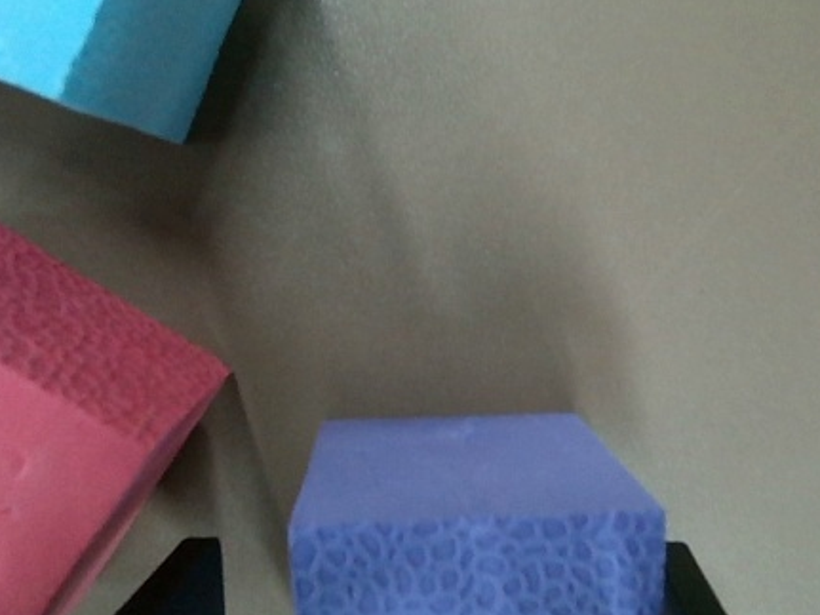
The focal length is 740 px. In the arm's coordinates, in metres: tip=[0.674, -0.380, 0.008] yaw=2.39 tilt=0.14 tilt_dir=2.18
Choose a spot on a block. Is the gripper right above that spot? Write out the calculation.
Block: at (478, 558)
Going straight down, the gripper lands at: (435, 584)
Gap right in the picture ~ 0.005 m
Gap up in the picture ~ 0.029 m
Picture right, in the arm's axes = (cos(yaw), sin(yaw)) = (cos(2.39), sin(2.39)) = (-0.731, 0.683)
Picture up, in the arm's axes = (-sin(yaw), cos(yaw)) = (-0.683, -0.731)
Move = gap right * picture right + gap up * picture up = 0.005 * (-0.731, 0.683) + 0.029 * (-0.683, -0.731) = (-0.023, -0.018) m
New position = tip + move = (0.674, -0.380) + (-0.023, -0.018) = (0.651, -0.398) m
Length of the move = sqrt((-0.023)**2 + (-0.018)**2) = 0.029 m
Lined up (within 0.02 m)? 0.029 >= 0.02, so no
